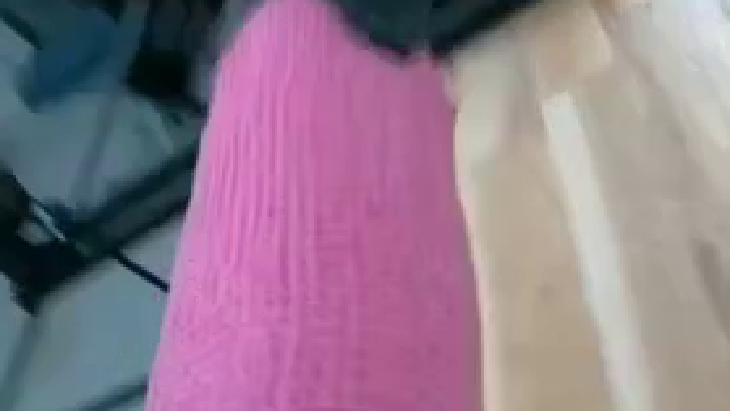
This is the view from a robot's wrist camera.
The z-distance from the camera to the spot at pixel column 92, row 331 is 2477 millimetres.
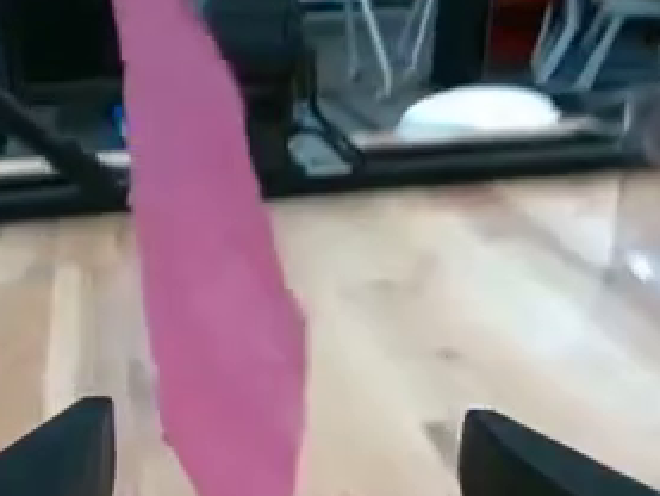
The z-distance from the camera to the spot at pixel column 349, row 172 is 664 millimetres.
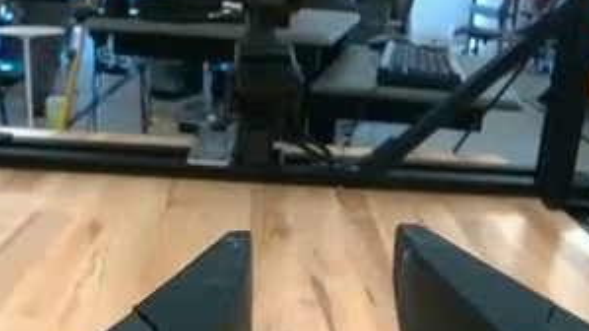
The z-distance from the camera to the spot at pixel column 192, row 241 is 610 millimetres.
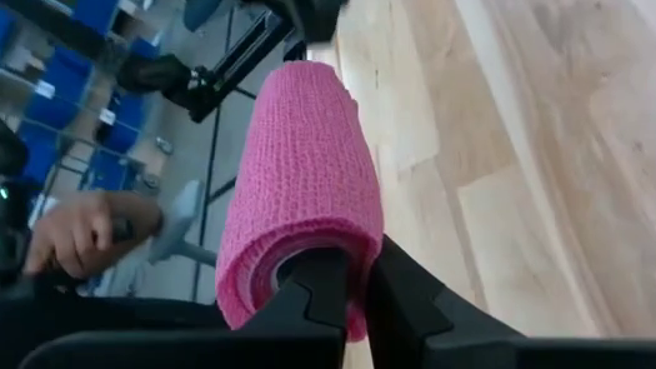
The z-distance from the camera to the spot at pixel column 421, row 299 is 69 millimetres.
